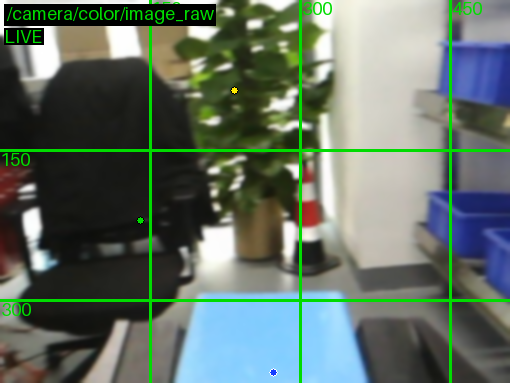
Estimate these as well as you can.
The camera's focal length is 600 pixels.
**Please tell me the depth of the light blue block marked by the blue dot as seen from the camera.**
approx. 0.09 m

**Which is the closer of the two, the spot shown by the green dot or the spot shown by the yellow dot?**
the spot shown by the green dot

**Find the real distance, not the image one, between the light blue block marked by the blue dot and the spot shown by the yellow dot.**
approx. 2.67 m

